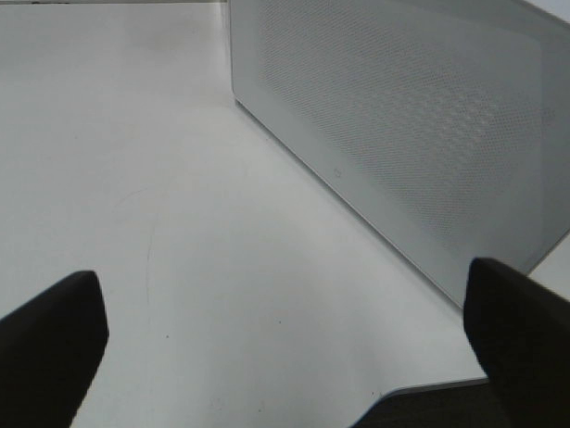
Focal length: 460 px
Question: How much further away from here is the spot at [207, 244] than the spot at [558, 210]?
A: 0.163 meters
B: 0.096 meters
C: 0.056 meters
Answer: A: 0.163 meters

Question: How much further away from here is the spot at [77, 123] than the spot at [201, 299]?
A: 0.122 meters
B: 0.209 meters
Answer: A: 0.122 meters

Question: How much further away from here is the spot at [467, 253] than the spot at [553, 140]?
A: 0.055 meters
B: 0.334 meters
C: 0.101 meters
D: 0.183 meters
Answer: C: 0.101 meters

Question: How far away does the spot at [389, 124] sit from the point where this was shot?
A: 1.892 meters
B: 0.349 meters
C: 1.077 meters
D: 0.613 meters
Answer: B: 0.349 meters

Question: dist the spot at [467, 253] to the spot at [389, 124]?
A: 0.321 meters
B: 0.191 meters
C: 0.539 meters
D: 0.114 meters
Answer: D: 0.114 meters

Question: how far is it the spot at [558, 210] to the spot at [553, 140]
A: 0.044 meters
B: 0.031 meters
C: 0.021 meters
Answer: A: 0.044 meters

